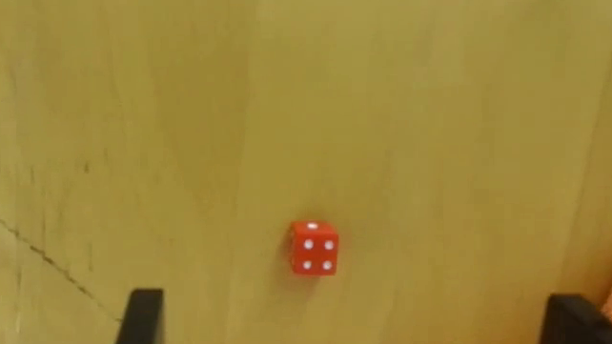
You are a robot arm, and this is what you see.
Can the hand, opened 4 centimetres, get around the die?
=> yes
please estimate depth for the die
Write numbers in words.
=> twenty-five centimetres
